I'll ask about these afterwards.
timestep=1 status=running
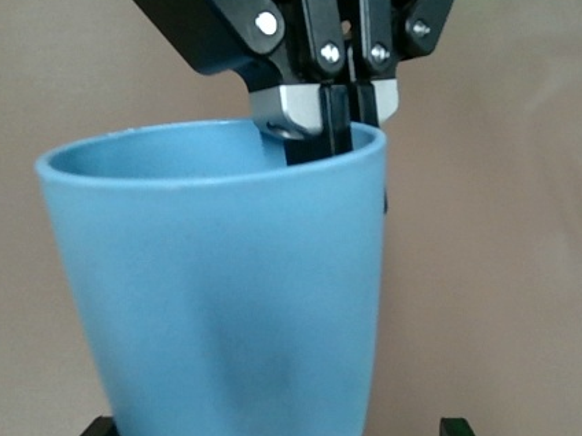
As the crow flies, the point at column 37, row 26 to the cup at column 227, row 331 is 57.9 centimetres.
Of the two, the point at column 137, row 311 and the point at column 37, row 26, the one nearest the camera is the point at column 137, row 311.
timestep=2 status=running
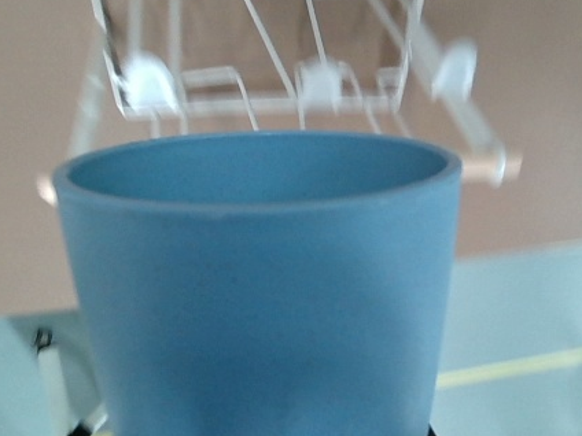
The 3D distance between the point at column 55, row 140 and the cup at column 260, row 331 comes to 40.4 centimetres.
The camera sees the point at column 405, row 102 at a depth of 46.6 centimetres.
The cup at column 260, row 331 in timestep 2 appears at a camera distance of 9.0 centimetres.
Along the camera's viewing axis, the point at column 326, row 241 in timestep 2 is 8.5 centimetres out.
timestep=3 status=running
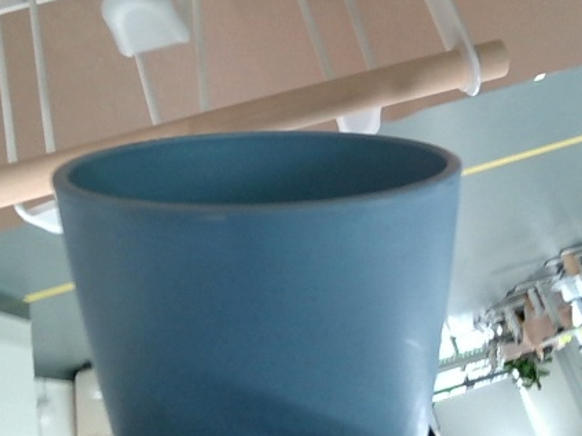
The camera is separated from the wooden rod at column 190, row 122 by 18.4 centimetres.
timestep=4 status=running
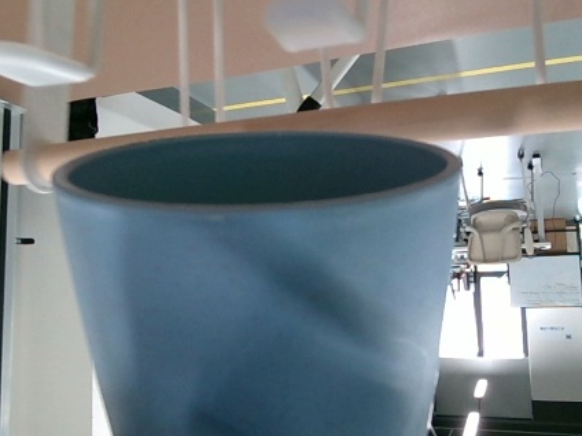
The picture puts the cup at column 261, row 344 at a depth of 9.1 centimetres.
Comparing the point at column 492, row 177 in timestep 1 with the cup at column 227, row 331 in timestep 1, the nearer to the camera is the cup at column 227, row 331 in timestep 1.
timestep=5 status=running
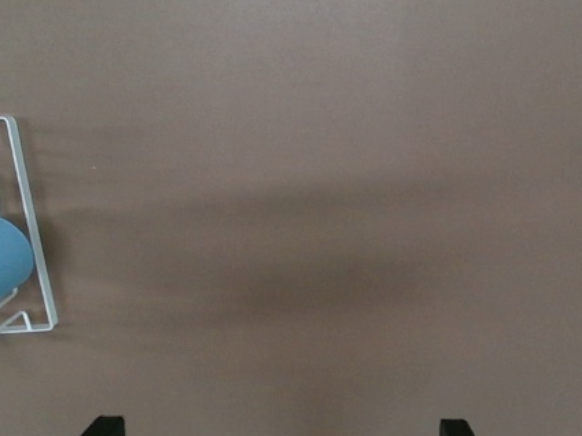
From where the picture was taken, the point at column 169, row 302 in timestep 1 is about 11.6 centimetres away.
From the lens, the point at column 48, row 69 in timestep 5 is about 52.6 centimetres away.
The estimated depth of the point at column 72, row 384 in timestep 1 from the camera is 45.1 centimetres.
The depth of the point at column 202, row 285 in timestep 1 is 11.5 centimetres.
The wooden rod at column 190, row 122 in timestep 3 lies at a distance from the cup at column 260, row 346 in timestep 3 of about 11.1 centimetres.
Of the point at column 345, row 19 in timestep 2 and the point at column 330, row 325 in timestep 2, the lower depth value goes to the point at column 330, row 325 in timestep 2.
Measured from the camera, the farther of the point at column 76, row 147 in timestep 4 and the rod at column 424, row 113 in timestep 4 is the point at column 76, row 147 in timestep 4.
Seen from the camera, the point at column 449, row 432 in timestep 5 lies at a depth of 14.2 centimetres.
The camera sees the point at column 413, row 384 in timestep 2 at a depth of 10.8 centimetres.
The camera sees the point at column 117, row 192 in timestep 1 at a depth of 10.9 centimetres.
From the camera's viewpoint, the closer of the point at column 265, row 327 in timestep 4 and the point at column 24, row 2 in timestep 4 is the point at column 265, row 327 in timestep 4.
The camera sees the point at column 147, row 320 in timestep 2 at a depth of 9.2 centimetres.
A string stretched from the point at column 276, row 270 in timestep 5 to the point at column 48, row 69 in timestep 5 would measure 30.0 centimetres.
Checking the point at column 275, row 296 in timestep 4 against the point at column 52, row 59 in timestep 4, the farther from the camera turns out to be the point at column 52, row 59 in timestep 4.
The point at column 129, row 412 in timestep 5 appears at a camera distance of 63.2 centimetres.
